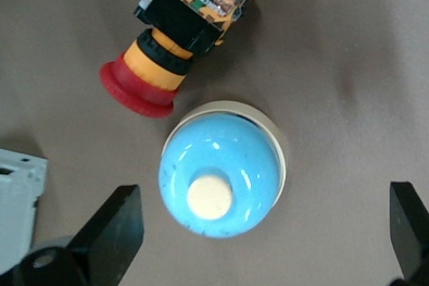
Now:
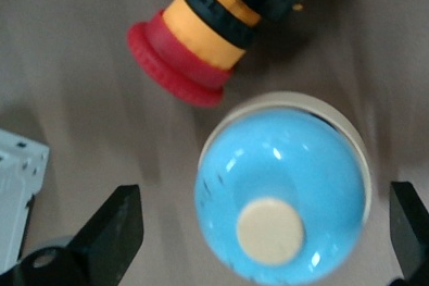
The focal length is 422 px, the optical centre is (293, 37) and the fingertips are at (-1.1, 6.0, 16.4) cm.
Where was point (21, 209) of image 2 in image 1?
[29, 208]
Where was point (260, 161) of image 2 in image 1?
[203, 152]
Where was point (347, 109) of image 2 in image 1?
[265, 108]
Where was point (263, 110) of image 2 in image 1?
[203, 116]
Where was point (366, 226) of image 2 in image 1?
[285, 190]
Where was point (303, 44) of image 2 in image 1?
[230, 66]
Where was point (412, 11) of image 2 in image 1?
[304, 34]
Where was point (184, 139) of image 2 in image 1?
[148, 142]
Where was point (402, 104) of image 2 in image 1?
[305, 101]
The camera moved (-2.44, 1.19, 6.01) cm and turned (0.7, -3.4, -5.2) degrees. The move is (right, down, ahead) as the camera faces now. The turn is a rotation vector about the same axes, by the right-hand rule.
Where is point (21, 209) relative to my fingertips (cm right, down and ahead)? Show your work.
Same point in image 1: (29, 208)
Lens distortion: small
Corrected for the turn = (29, 208) rotated by (-0.7, 3.4, 5.2) degrees = (48, 185)
Parallax in x = 48 - 21 = 27 px
Pixels from centre = 48 - 293 = -245 px
Depth = (focal length * move right - pixels from centre * move ahead) / parallax = (422 * (-2.44) - (-245) * 6.01) / 27 = (-1029.68 - (-1472.45)) / 27 = 442.77 / 27 = 16.4 cm
Right of the camera ~ -10.8 cm
Down from the camera ~ 6.7 cm
From the fingertips = (right, down, depth) - fingertips = (-10.8, 6.7, 16.4) - (-1.1, 6.0, 16.4) = (-9.7, 0.7, 0.0) cm
Is that point where the fingertips would close? no
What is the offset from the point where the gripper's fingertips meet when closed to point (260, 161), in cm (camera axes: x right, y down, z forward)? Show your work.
Same point in image 1: (203, 152)
Lens distortion: small
Corrected for the turn = (203, 152) rotated by (-0.7, 3.4, 5.2) degrees = (218, 149)
Parallax in x = 218 - 260 = -42 px
Pixels from centre = 218 - 293 = -75 px
Depth = (focal length * move right - pixels from centre * move ahead) / parallax = (422 * (-2.44) - (-75) * 6.01) / (-42) = (-1029.68 - (-450.75)) / (-42) = -578.93 / (-42) = 13.8 cm
Right of the camera = (x - centre x) * depth / focal length = (260 - 293) * 13.8 / 422 = -1.1 cm
Down from the camera = (y - centre y) * depth / focal length = (161 - 37) * 13.8 / 422 = 4.1 cm
From the fingertips = (right, down, depth) - fingertips = (-1.1, 4.1, 13.8) - (-1.1, 6.0, 16.4) = (0.0, -1.9, -2.6) cm
Is that point where the fingertips would close? no
